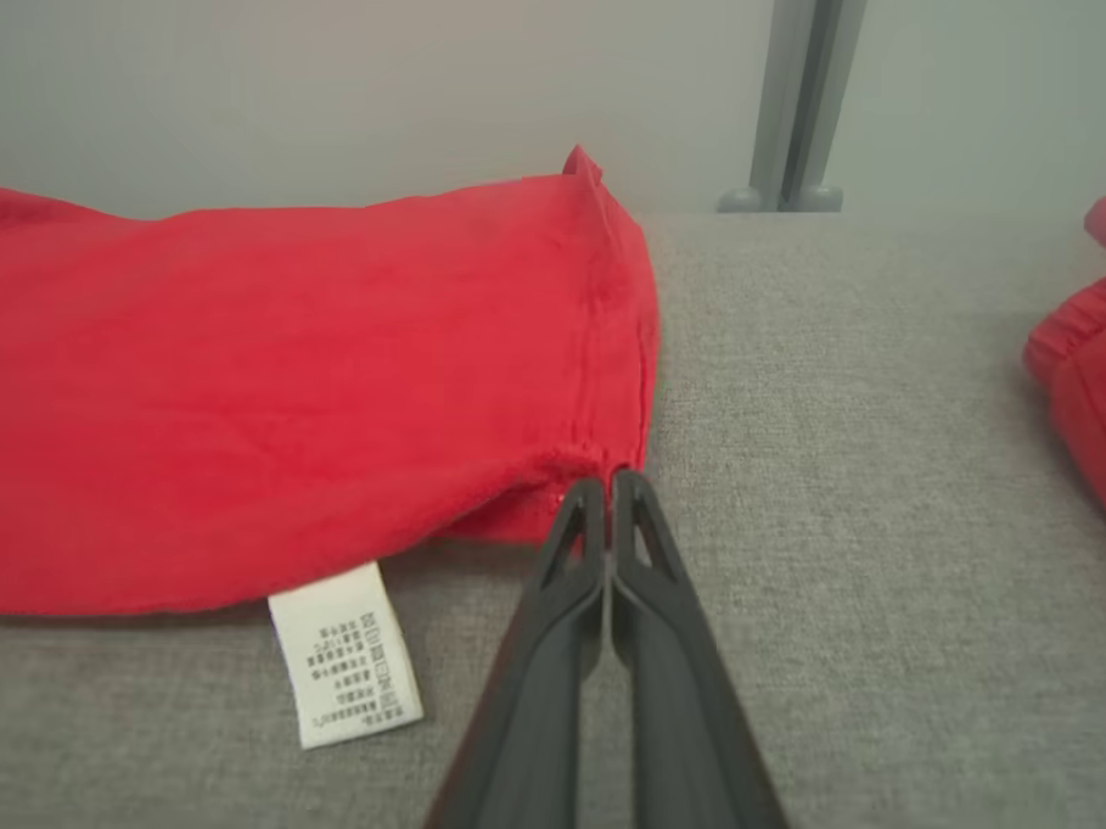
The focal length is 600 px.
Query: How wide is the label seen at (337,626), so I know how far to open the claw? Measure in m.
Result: 0.025 m.
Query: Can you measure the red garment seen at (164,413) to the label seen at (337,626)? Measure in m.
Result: 0.099 m.
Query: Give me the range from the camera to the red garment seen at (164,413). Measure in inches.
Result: 6.9 in.
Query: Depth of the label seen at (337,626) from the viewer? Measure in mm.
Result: 127 mm.
